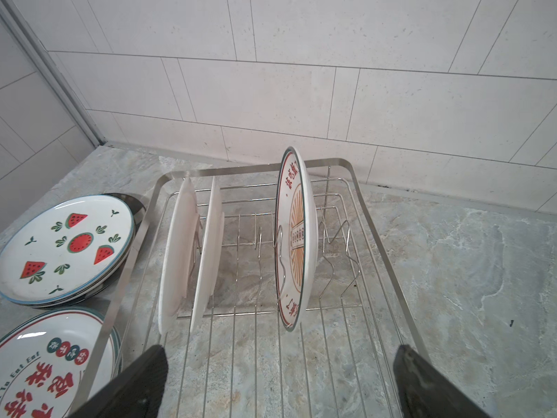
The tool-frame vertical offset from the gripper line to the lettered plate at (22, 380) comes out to 22.8 cm down.
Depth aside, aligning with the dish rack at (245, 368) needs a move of 3.4 cm left and 21.0 cm down.
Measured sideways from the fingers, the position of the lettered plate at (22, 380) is 33.7 cm left.
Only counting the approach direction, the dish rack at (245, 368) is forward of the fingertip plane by 13.7 cm.
